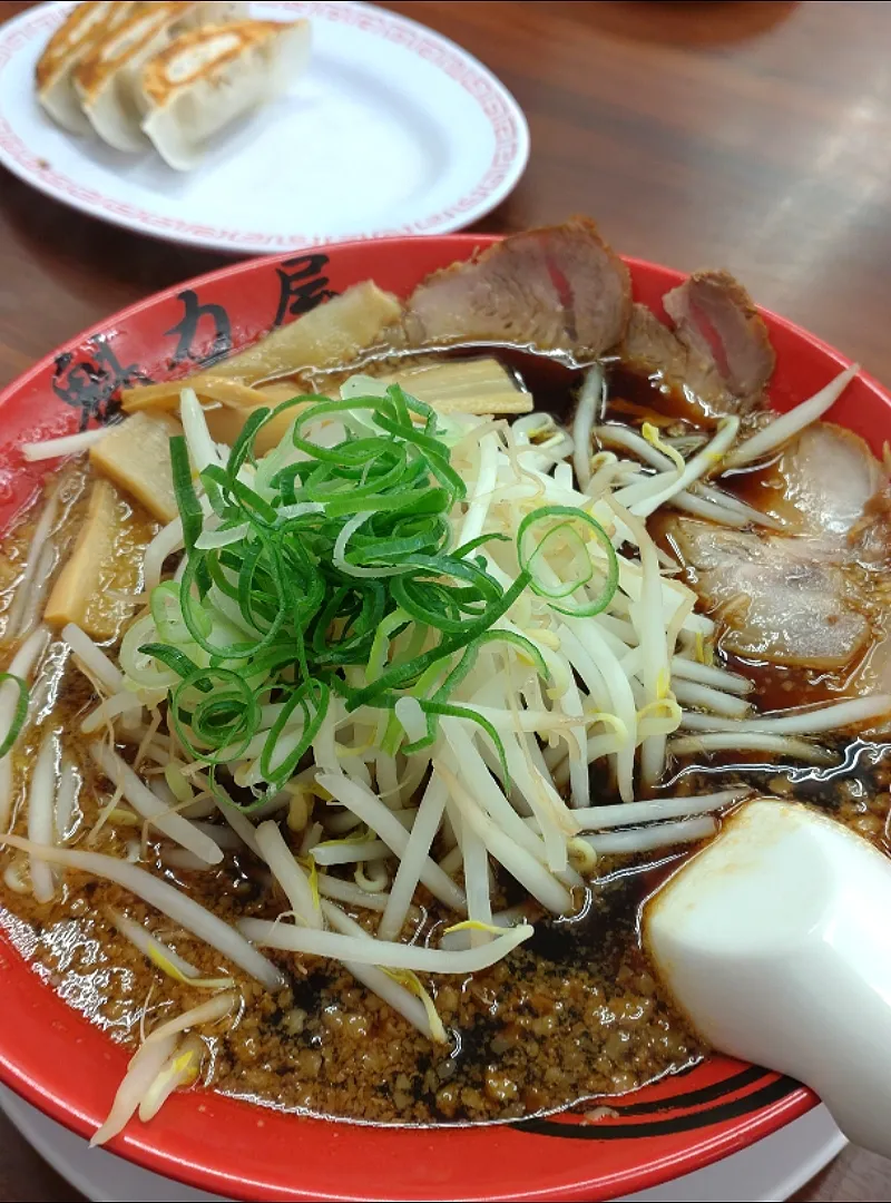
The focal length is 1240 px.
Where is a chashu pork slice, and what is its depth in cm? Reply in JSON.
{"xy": [528, 295], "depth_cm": 32.1}
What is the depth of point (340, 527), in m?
0.23
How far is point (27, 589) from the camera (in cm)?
27.3
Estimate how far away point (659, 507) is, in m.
0.29
